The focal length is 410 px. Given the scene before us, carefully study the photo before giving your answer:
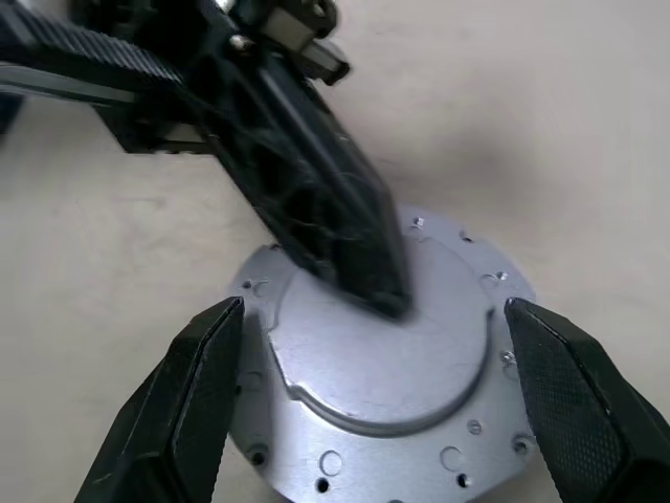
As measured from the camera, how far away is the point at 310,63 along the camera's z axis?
4.61 inches

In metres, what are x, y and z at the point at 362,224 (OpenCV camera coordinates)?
(0.007, -0.006, 0.094)

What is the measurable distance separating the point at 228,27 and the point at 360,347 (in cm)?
8.0

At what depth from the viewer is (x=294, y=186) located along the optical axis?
0.318 ft

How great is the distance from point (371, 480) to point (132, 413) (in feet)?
0.167

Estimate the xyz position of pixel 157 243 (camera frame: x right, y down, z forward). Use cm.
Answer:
(-7.4, -0.3, 17.8)

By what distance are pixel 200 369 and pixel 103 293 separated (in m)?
0.116

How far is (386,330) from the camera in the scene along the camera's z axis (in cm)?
10.3

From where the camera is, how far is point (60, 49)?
74mm

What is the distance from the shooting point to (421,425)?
92 mm

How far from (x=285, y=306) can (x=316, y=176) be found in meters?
0.036

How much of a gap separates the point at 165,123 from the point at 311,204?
44 millimetres

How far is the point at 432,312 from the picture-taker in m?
0.106

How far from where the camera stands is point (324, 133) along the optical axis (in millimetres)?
92

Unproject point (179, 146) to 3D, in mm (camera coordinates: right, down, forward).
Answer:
(-42, -29, 116)

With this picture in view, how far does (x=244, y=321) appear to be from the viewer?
0.108m

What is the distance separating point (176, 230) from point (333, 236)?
108mm

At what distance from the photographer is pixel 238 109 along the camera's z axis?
0.314ft
